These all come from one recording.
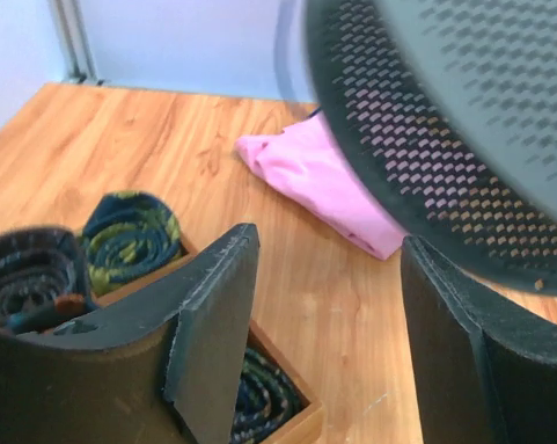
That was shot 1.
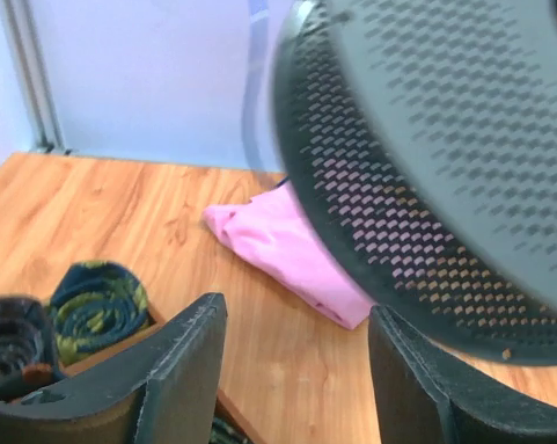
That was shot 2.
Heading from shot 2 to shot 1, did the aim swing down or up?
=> Down.
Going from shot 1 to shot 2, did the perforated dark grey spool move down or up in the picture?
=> Down.
